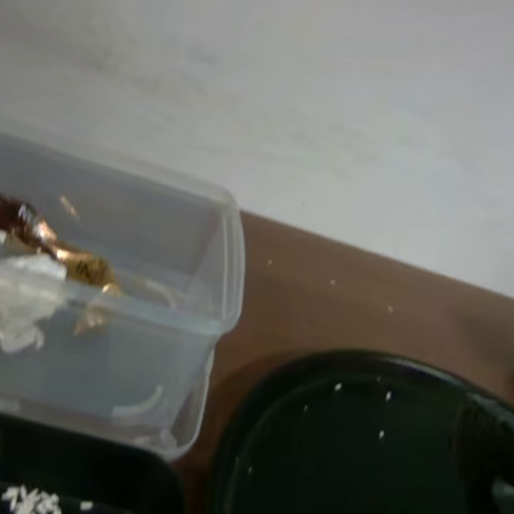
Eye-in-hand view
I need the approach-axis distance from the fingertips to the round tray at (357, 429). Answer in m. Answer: about 0.189 meters
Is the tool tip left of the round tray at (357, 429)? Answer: yes
